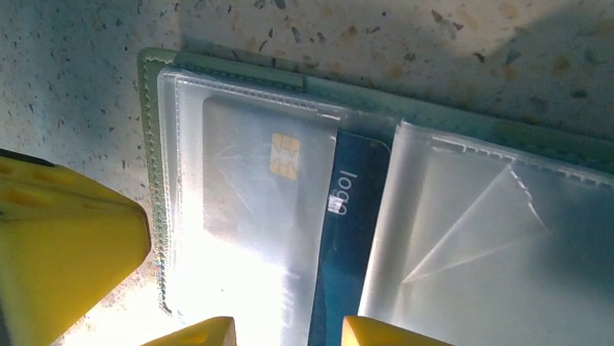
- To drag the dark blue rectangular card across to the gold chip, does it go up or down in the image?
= up
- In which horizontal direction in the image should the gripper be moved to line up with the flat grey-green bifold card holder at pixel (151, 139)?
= left
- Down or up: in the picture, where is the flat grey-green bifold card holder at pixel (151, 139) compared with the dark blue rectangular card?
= up
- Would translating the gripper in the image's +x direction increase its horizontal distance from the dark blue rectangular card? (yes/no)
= No
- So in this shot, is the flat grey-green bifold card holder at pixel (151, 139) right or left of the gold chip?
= left
